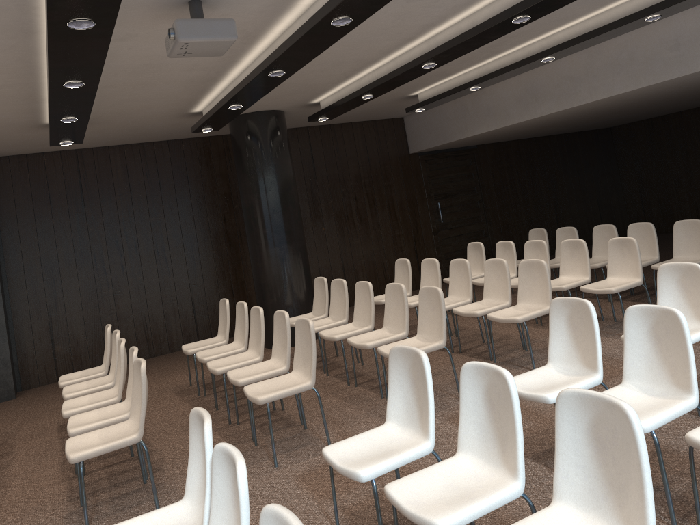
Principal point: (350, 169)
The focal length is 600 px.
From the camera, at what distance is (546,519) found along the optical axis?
2163mm

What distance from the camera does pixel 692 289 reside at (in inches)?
168

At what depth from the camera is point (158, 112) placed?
7047mm

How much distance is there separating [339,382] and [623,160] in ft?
32.9

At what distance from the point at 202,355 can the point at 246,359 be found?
2.37 ft

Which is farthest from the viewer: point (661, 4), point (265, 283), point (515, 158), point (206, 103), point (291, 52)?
point (515, 158)

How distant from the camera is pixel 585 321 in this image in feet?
12.1

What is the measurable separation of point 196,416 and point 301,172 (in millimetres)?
7428

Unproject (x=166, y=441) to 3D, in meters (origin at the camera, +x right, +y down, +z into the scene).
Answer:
(-1.54, 2.29, 5.04)

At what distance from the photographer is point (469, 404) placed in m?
2.79

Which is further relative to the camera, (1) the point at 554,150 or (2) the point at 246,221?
(1) the point at 554,150

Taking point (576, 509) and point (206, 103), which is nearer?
point (576, 509)

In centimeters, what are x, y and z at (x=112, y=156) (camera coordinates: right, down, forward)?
(-349, -19, 881)

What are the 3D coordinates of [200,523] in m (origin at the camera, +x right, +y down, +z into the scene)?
(-0.63, 1.50, 2.54)

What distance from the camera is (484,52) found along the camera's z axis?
6775mm

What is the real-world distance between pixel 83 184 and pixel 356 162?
4430 millimetres

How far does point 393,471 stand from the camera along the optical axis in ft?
12.4

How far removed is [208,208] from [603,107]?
6.02 m

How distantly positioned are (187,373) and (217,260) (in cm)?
223

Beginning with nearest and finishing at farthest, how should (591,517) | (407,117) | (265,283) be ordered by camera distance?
1. (591,517)
2. (265,283)
3. (407,117)

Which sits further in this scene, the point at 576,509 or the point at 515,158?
the point at 515,158

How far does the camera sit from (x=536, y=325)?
22.5 ft

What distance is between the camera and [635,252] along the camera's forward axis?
6.12 meters
